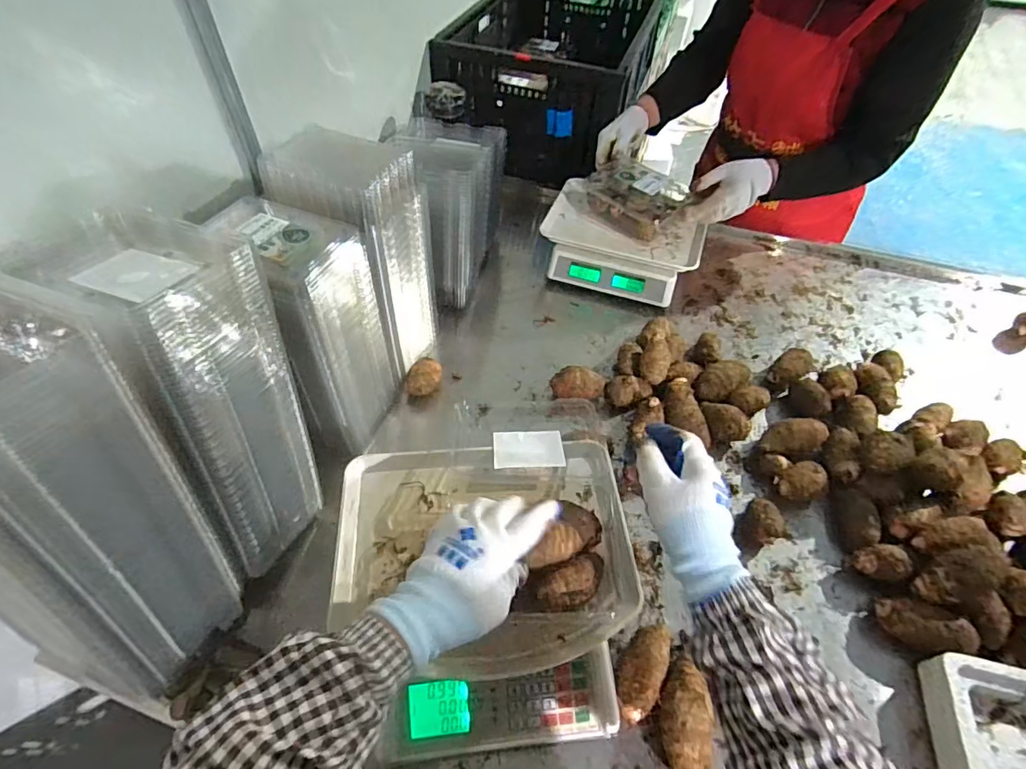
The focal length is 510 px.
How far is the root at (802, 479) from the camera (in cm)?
68.9
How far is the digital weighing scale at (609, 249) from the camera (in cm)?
95.4
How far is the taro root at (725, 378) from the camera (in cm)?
78.8
